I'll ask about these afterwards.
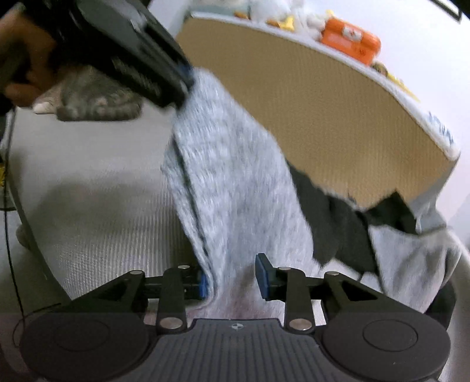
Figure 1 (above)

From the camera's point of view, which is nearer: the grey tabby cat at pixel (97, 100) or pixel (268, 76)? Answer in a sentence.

In the comparison between the grey tabby cat at pixel (97, 100) and pixel (268, 76), the closer to the camera is the grey tabby cat at pixel (97, 100).

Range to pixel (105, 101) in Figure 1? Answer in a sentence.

The estimated depth of pixel (105, 101) in Figure 1 from the camera is 0.409 metres.

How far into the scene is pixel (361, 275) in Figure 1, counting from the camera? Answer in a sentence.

Pixel (361, 275) in Figure 1 is at a depth of 0.342 metres.

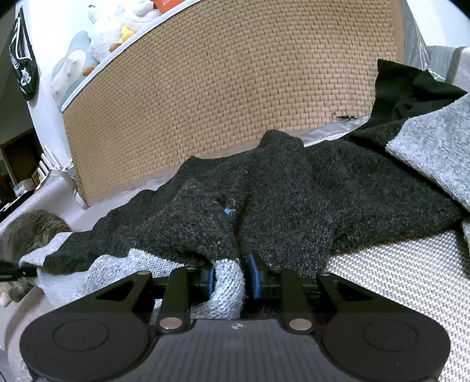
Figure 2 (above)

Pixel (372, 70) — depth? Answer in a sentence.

In camera coordinates, pixel (372, 70) has a depth of 0.303 metres.

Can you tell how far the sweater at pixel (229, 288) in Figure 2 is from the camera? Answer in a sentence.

The distance between the lens and the sweater at pixel (229, 288) in Figure 2 is 0.103 metres.

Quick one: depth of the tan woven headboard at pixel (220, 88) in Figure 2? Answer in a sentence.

The estimated depth of the tan woven headboard at pixel (220, 88) in Figure 2 from the camera is 0.415 metres.

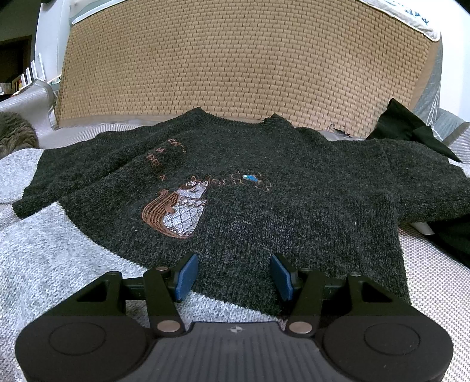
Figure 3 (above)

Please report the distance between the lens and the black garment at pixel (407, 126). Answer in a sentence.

The camera is separated from the black garment at pixel (407, 126) by 0.365 metres.

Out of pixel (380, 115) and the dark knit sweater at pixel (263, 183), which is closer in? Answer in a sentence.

The nearer to the camera, of pixel (380, 115) and the dark knit sweater at pixel (263, 183), is the dark knit sweater at pixel (263, 183).

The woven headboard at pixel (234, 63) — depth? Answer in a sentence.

The picture puts the woven headboard at pixel (234, 63) at a depth of 0.466 metres.

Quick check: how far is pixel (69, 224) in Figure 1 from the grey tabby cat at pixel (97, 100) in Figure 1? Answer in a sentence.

The actual distance between pixel (69, 224) in Figure 1 and the grey tabby cat at pixel (97, 100) in Figure 1 is close to 0.347 metres.

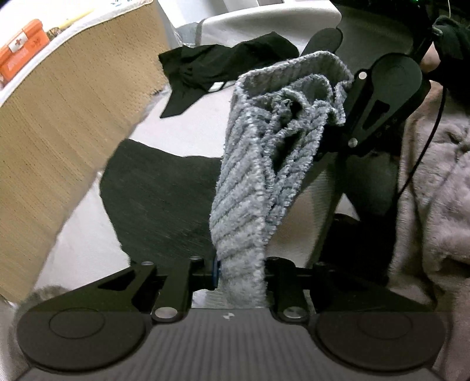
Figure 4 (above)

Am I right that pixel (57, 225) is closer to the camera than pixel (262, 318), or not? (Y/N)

N

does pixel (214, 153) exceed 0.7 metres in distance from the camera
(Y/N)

N

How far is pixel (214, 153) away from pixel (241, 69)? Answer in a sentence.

The real-world distance between pixel (214, 153) and pixel (241, 69) is approximately 0.301 metres.

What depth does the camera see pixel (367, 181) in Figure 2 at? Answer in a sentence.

The camera sees pixel (367, 181) in Figure 2 at a depth of 0.187 metres.

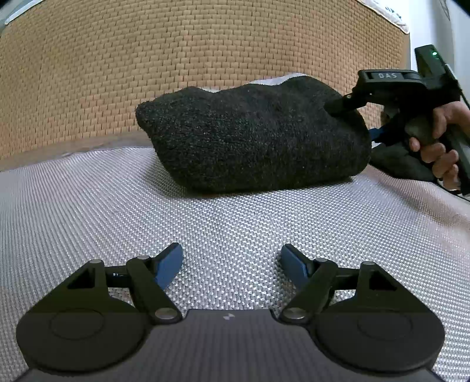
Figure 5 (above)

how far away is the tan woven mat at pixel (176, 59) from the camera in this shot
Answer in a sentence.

Relative to the camera, the tan woven mat at pixel (176, 59) sits at a depth of 0.350 metres.

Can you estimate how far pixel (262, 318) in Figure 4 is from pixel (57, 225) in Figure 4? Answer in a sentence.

distance from pixel (57, 225) in Figure 4 to pixel (262, 318) in Figure 4 is roughly 0.725 metres

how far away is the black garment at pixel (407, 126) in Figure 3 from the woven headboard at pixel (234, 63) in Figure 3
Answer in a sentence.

Taking depth into account, the woven headboard at pixel (234, 63) in Figure 3 and the black garment at pixel (407, 126) in Figure 3 are 0.415 metres apart.

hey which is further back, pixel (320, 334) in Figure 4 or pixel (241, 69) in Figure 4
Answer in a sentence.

Comparing how far pixel (320, 334) in Figure 4 and pixel (241, 69) in Figure 4 are from the camera, the farther is pixel (241, 69) in Figure 4.

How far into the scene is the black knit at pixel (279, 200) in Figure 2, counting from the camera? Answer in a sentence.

The black knit at pixel (279, 200) in Figure 2 lies at roughly 0.212 metres from the camera.

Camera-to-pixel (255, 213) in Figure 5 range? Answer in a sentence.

Looking through the camera, pixel (255, 213) in Figure 5 is about 0.204 metres away.

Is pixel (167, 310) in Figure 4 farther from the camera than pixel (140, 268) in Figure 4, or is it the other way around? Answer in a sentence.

Between pixel (167, 310) in Figure 4 and pixel (140, 268) in Figure 4, the more distant from the lens is pixel (140, 268) in Figure 4.

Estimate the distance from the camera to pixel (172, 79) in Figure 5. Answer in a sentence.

The picture puts pixel (172, 79) in Figure 5 at a depth of 0.362 metres.

